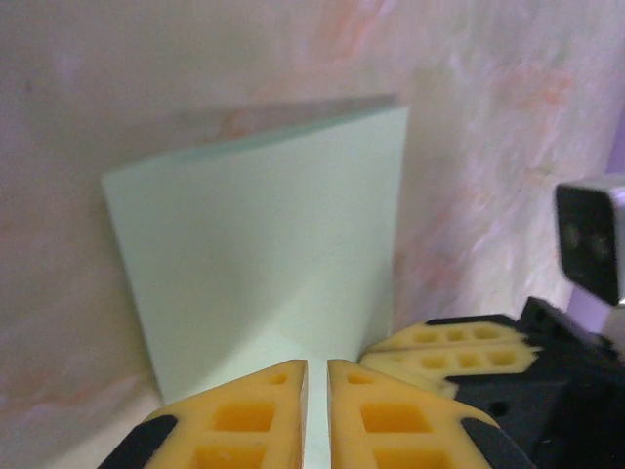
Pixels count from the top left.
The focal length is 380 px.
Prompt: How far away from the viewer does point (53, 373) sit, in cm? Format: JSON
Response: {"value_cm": 7.4}

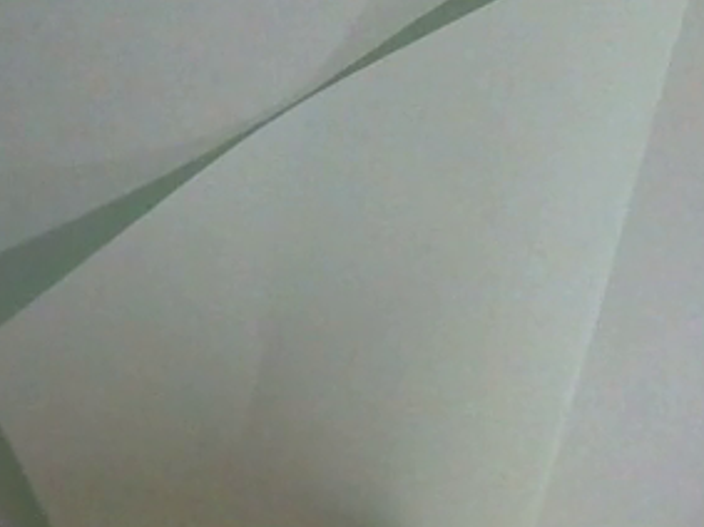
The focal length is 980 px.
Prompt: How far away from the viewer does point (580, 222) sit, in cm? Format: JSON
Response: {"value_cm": 10.4}

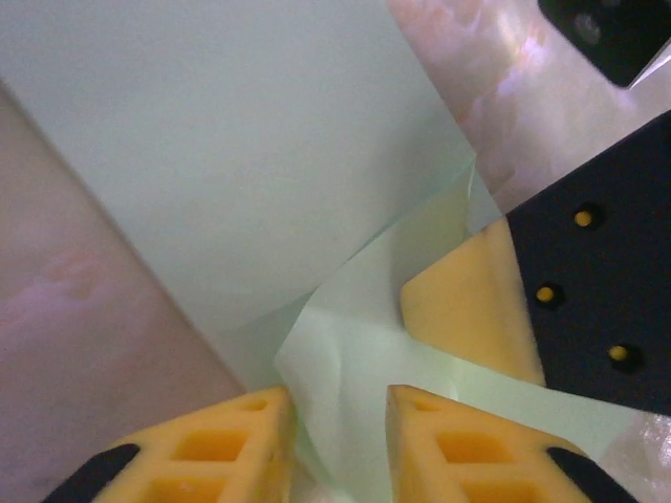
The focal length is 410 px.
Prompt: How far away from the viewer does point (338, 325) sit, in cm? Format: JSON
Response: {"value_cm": 10.9}

